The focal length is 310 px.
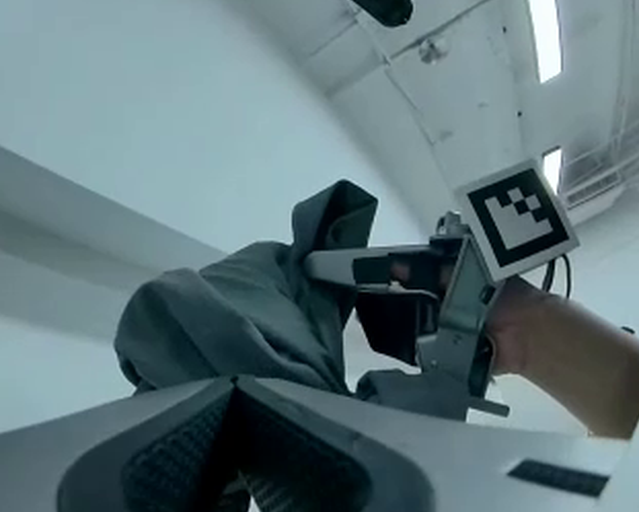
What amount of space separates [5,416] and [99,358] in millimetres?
161

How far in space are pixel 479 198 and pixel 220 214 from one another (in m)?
0.422

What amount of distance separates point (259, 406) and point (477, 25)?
2.634m

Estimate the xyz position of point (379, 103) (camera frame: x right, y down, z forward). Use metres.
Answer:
(0.465, -1.065, 2.115)

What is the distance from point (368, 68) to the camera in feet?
6.056

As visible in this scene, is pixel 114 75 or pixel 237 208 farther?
pixel 237 208

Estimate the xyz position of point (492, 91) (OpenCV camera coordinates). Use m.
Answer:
(1.533, -1.324, 2.406)

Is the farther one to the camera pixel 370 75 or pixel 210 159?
pixel 370 75

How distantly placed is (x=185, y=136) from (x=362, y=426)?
560mm

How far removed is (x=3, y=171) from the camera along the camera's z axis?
232mm

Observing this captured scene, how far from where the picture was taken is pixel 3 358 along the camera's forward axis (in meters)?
0.253

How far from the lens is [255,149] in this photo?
737 mm

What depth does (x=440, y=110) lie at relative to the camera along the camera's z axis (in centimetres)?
249.5

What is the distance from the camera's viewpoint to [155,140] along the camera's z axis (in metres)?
0.428

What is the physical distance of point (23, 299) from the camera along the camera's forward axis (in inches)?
11.75

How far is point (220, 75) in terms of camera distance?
0.729m

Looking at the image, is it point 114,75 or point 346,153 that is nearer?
point 114,75

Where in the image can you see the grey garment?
[241,315]
